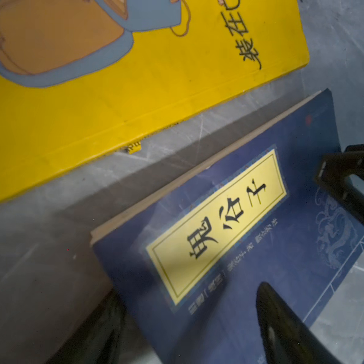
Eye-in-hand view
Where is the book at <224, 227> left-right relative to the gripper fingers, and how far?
Should be 1.7 centimeters to the right.
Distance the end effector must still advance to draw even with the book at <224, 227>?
It's 2.4 centimeters.
